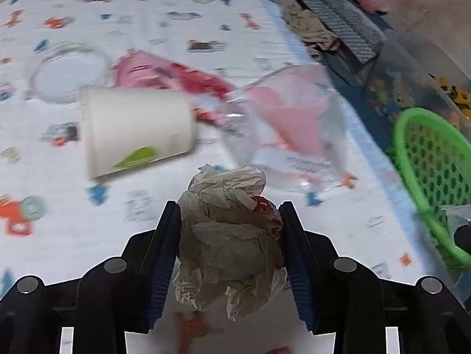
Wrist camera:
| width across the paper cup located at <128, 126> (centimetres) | 5.7 |
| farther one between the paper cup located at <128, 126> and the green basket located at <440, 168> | green basket |
